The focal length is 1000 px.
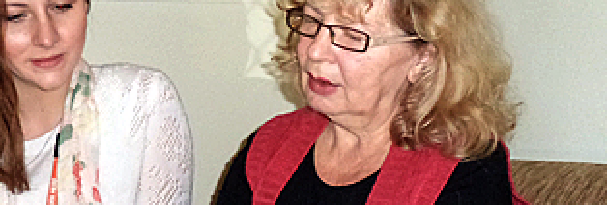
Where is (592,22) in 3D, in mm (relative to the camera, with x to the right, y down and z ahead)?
(470, -132, 1703)

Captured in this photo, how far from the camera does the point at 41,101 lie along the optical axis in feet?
4.97

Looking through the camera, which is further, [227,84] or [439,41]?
[227,84]

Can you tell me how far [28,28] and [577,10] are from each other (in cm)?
91

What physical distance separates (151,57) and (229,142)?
27cm

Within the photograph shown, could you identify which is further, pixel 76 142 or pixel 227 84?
pixel 227 84

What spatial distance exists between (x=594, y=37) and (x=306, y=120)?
542 mm

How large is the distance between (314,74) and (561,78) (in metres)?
0.65

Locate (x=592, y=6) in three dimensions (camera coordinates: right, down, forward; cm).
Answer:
(47, -16, 170)

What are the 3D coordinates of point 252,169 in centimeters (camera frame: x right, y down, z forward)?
(-7, 10, 143)

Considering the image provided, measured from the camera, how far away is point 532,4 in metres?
1.80

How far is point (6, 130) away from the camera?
1.44 metres

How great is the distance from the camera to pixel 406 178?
4.10 feet

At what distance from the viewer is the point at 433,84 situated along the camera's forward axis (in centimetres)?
129

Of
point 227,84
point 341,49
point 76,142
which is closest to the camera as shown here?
point 341,49

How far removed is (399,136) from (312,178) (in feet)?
0.49

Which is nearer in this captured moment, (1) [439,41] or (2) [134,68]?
(1) [439,41]

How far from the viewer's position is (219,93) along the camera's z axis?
7.15 feet

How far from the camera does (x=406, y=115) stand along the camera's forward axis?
1309mm

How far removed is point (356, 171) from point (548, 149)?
0.60 m

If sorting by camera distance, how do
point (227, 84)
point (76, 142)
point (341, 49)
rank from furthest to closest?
point (227, 84) → point (76, 142) → point (341, 49)

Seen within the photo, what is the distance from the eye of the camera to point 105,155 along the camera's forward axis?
1.53m

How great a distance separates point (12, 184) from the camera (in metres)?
1.45
